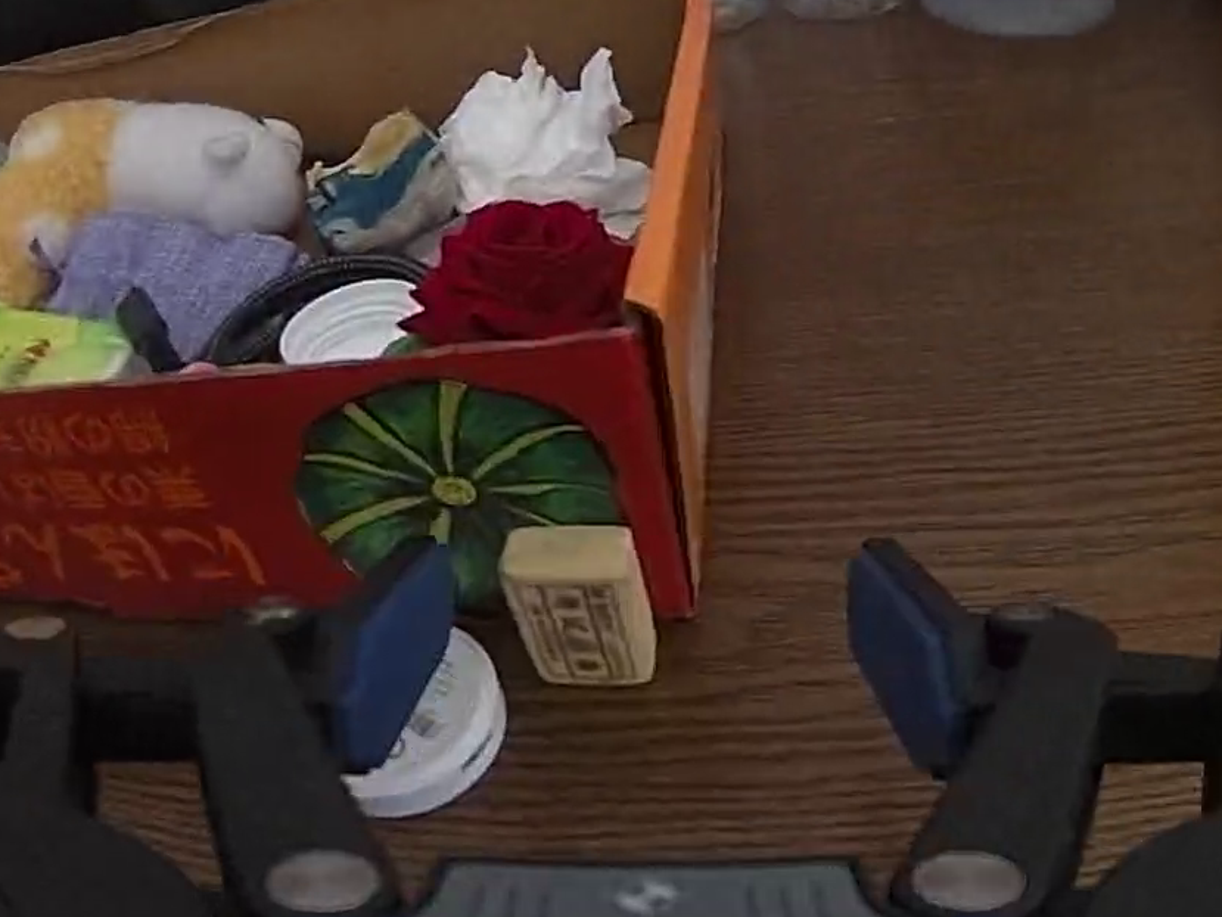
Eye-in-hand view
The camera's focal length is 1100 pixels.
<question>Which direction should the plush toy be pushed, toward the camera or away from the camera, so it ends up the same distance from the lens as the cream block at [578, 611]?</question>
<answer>Toward the camera</answer>
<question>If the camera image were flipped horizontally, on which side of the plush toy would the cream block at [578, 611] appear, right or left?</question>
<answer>Left</answer>
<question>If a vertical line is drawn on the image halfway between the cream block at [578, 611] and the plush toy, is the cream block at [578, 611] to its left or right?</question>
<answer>Right</answer>
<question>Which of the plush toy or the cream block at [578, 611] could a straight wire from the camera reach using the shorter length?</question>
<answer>The cream block</answer>
